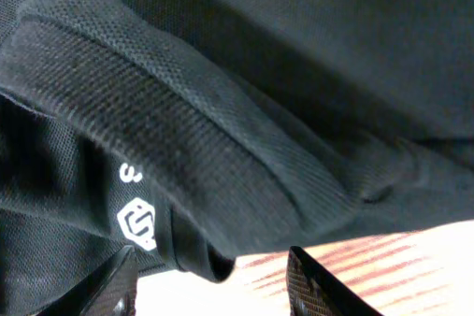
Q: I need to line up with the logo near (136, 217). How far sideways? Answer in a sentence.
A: That's 2.6 cm left.
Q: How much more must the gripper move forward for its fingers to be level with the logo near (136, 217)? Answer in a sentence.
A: It's 1.3 cm.
